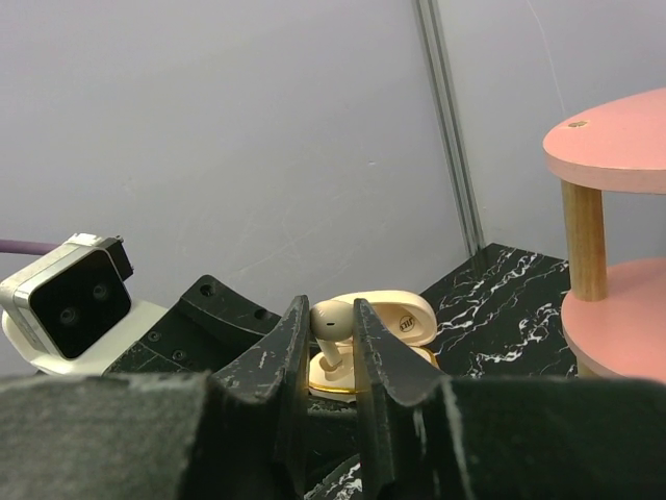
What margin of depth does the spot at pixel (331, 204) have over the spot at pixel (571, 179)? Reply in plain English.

The distance from the camera to the spot at pixel (331, 204) exceeds that to the spot at pixel (571, 179) by 46.0 cm.

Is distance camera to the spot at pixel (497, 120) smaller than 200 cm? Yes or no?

Yes.

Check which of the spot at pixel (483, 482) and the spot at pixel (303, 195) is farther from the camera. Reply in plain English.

Of the pair the spot at pixel (483, 482) and the spot at pixel (303, 195), the one farther out is the spot at pixel (303, 195).

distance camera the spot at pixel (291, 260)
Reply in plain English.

From the lens, the spot at pixel (291, 260) is about 71.5 cm away.

